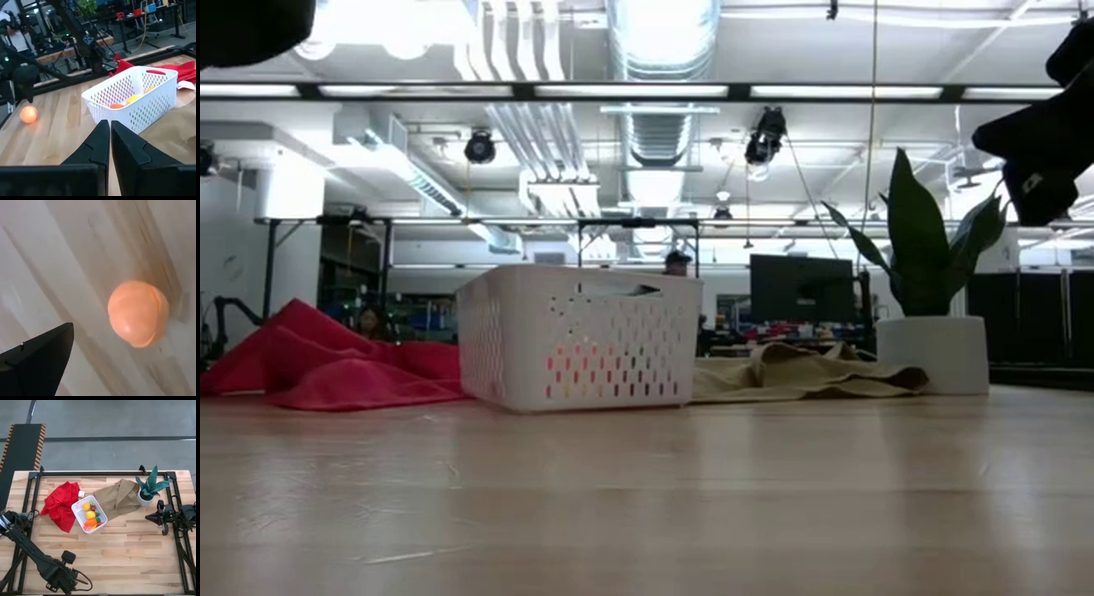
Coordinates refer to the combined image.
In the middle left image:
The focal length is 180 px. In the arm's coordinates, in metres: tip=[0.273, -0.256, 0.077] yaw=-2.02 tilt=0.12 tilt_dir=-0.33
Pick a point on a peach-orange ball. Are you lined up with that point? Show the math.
Peach-orange ball: pixel (138, 313)
Where the gripper would land: (135, 313)
Gap right in the image ≈ 0.002 m
Gap up in the image ≈ 0.000 m
Image right, in the arm's axes = (cos(yaw), sin(yaw)) = (cos(-2.02), sin(-2.02)) = (-0.434, -0.901)
Image up, in the arm's axes = (-sin(yaw), cos(yaw)) = (0.901, -0.434)
Move = gap right × image right + gap up × image up = 0.002 × (-0.434, -0.901) + 0.000 × (0.901, -0.434) = (-0.001, -0.002) m
New position = tip + move = (0.273, -0.256) + (-0.001, -0.002) = (0.272, -0.258) m
Distance to move = √((-0.001)² + (-0.002)²) = 0.002 m
Lined up (within 0.02 m)? 0.002 < 0.02, so yes
